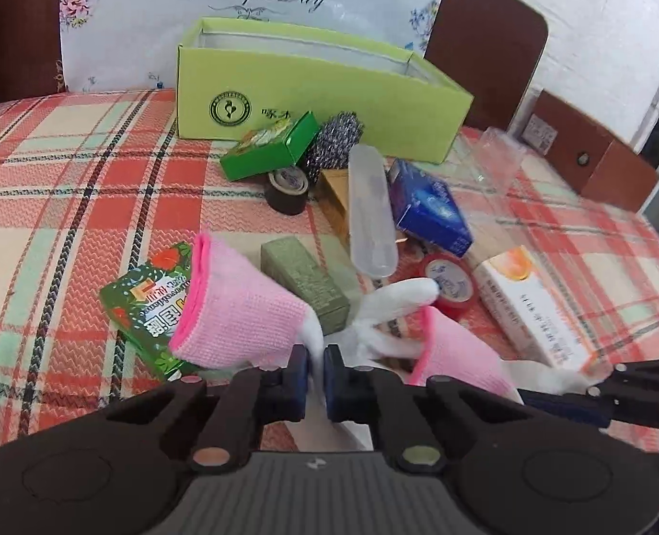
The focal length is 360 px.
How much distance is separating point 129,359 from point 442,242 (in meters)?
0.20

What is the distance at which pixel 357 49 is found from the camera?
385 millimetres

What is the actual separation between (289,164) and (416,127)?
0.513 feet

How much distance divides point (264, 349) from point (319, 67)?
23.0 centimetres

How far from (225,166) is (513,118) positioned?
50.7 centimetres

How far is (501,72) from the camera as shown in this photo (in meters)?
0.45

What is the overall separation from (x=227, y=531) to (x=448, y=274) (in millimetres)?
212

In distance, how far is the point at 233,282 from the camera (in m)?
0.14

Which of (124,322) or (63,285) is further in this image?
(63,285)

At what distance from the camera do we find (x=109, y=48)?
31.0 cm

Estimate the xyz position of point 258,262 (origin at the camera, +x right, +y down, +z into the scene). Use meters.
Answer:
(-0.044, -0.003, 0.217)

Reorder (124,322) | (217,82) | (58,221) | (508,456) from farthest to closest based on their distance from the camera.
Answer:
1. (217,82)
2. (58,221)
3. (124,322)
4. (508,456)

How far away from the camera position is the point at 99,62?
0.32 metres

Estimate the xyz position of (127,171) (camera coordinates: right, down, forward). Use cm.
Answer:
(-15.9, -7.6, 24.2)

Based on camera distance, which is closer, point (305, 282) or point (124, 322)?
point (124, 322)

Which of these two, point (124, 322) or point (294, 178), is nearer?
point (124, 322)

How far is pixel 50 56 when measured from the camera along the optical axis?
0.930 ft

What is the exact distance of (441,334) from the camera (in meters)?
0.16

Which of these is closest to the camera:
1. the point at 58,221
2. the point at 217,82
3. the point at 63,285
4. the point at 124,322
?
the point at 124,322

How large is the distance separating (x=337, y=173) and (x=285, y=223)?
0.183 ft

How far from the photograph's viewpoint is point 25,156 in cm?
22.4

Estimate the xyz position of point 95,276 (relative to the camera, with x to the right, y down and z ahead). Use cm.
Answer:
(-13.8, 0.5, 17.7)

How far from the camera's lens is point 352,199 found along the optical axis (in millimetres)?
230
